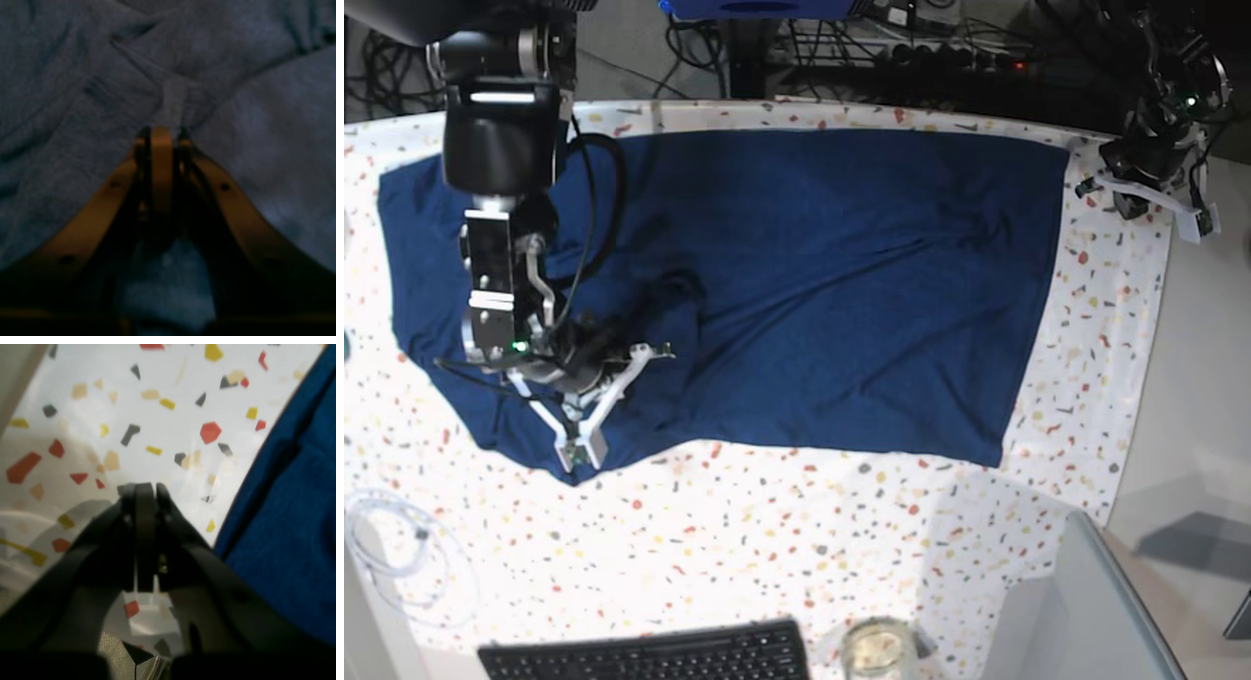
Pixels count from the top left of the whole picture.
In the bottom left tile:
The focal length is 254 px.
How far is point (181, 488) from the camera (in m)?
0.157
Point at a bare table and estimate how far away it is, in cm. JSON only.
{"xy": [143, 405], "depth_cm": 15.5}
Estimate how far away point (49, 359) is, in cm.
13.9
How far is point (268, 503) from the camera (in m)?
0.159
